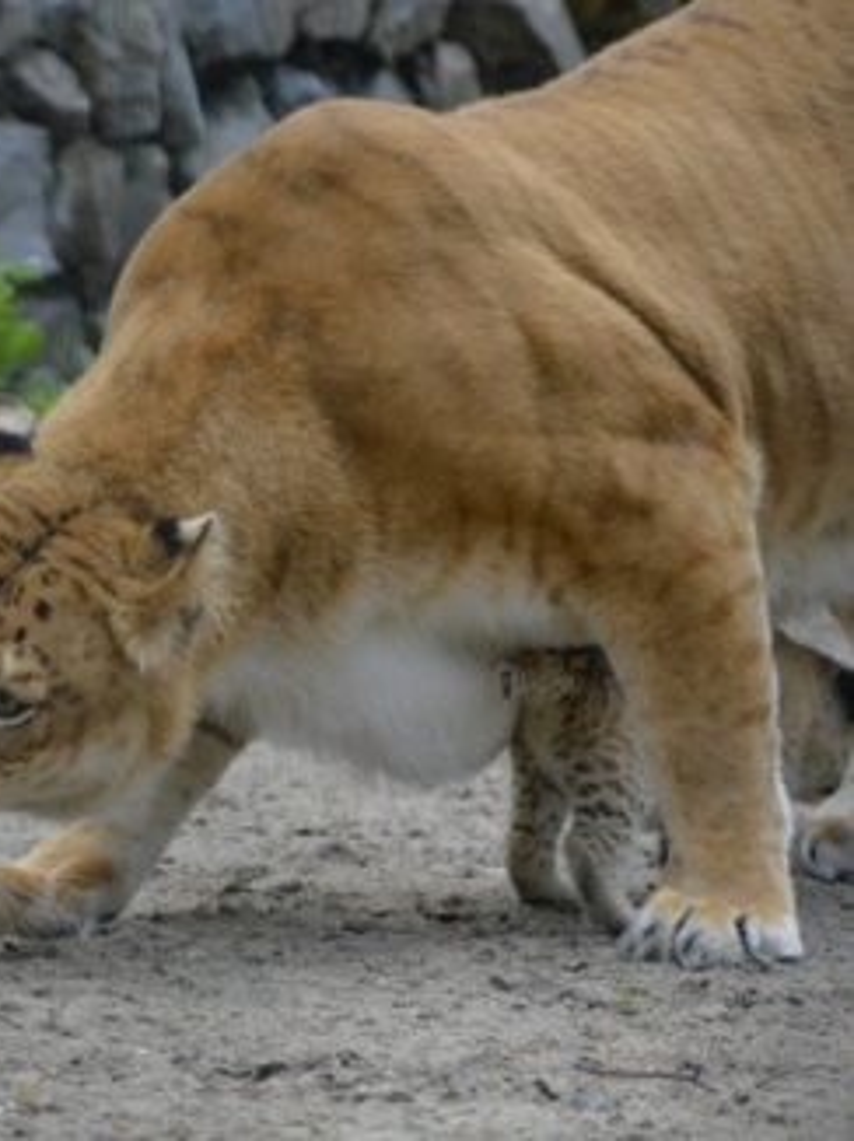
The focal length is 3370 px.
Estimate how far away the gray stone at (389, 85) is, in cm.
1585.2
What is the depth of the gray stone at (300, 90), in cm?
1540.6
